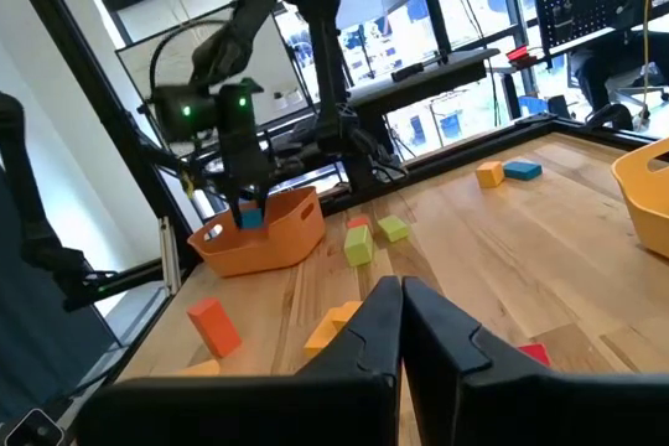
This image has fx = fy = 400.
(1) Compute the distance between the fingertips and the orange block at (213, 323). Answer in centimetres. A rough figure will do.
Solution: 38 cm
